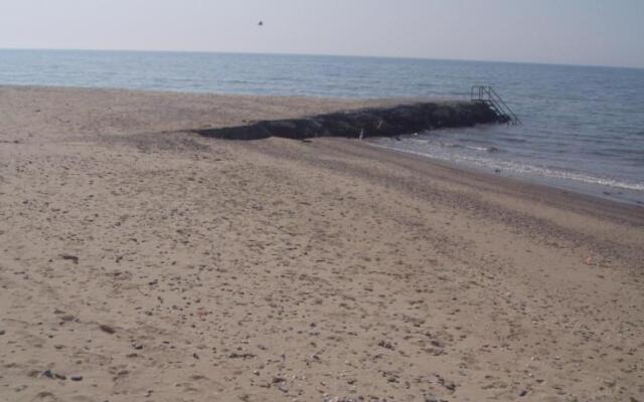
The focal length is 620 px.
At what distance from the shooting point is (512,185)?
18078mm

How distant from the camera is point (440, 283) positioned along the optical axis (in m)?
8.38

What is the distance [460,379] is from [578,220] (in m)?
9.39

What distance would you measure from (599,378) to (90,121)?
1807 centimetres

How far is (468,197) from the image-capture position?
14.9m

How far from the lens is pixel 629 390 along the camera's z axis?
5988 mm

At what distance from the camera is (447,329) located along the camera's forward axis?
6.88 meters

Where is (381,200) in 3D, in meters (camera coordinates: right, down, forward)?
(1.24, -0.01, 12.92)

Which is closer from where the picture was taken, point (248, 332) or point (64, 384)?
point (64, 384)

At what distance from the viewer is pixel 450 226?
11.6 meters

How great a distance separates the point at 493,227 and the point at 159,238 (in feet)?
21.4

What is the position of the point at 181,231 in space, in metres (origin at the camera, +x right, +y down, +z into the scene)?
(-2.03, 0.44, 8.98)

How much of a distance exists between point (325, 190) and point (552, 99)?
4859 cm

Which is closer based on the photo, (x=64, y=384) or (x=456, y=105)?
(x=64, y=384)

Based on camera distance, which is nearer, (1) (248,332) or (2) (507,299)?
(1) (248,332)

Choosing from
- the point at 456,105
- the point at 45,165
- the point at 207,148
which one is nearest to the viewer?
the point at 45,165

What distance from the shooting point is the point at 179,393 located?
484 cm

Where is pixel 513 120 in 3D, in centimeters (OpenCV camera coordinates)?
(1207, -510, 3916)

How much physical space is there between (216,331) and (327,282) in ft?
6.73

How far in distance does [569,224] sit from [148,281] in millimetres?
9662

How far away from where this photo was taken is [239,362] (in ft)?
18.1

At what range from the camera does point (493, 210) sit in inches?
540

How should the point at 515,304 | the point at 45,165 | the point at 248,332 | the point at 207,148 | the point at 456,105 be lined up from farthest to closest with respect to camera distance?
the point at 456,105 > the point at 207,148 > the point at 45,165 > the point at 515,304 > the point at 248,332
